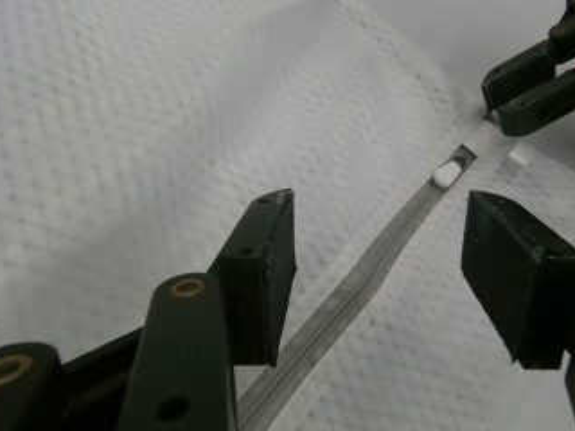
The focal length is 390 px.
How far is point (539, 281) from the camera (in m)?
0.074
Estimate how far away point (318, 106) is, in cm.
20.0
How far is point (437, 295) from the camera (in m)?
0.181
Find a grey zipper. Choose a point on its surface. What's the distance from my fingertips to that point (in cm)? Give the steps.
Where the fingertips would meet: pixel (376, 222), depth ≈ 11.2 cm
Grey zipper: pixel (266, 397), depth ≈ 13.9 cm
Ahead = object depth − fingertip depth = 13.9 − 11.2 = 2.7 cm
Right of the fingertips ≈ -3.7 cm
Down from the fingertips ≈ 6.3 cm
Distance = √(ahead² + right² + down²) = √(2.7² + (-3.7)² + 6.3²) = 7.8 cm
